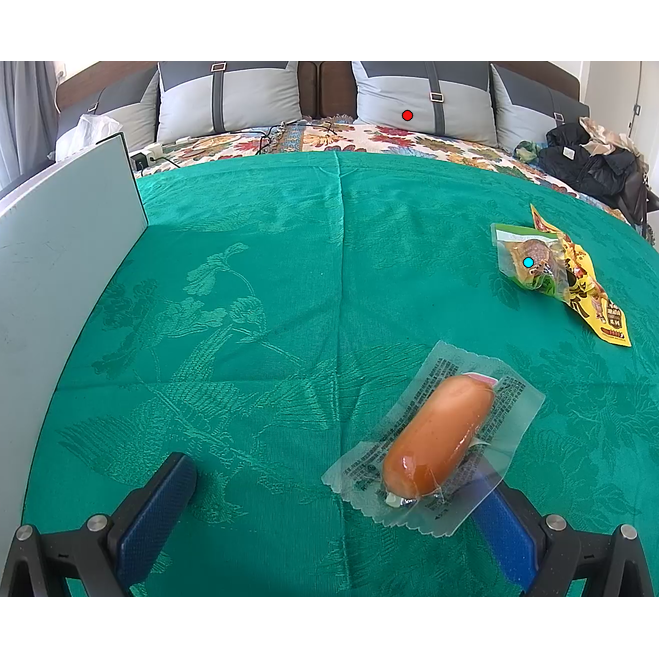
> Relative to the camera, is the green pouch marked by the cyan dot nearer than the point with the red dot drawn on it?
yes
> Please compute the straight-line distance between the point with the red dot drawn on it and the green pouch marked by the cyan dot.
1009mm
